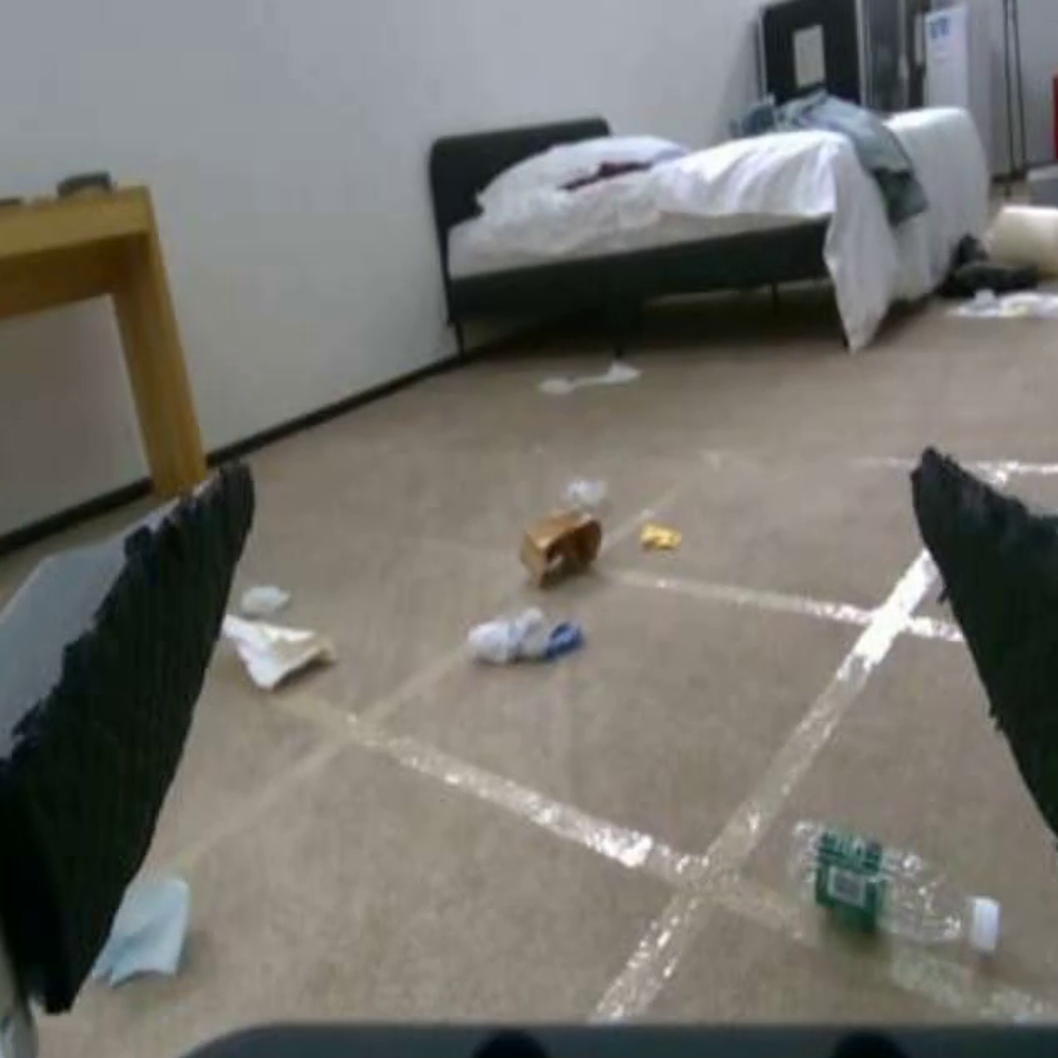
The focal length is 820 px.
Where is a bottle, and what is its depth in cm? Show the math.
Pixel: (881, 889)
Endpoints: (791, 860), (999, 929)
Apparent size = √((999 - 791)² + (929 - 860)²) = 219 px
True size ≈ 19.8 cm
Depth = focal length × true size / apparent size = 820 × 19.8 / 219 = 74.1 cm
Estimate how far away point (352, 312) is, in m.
3.63
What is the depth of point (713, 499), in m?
1.81
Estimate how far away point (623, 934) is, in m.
0.81
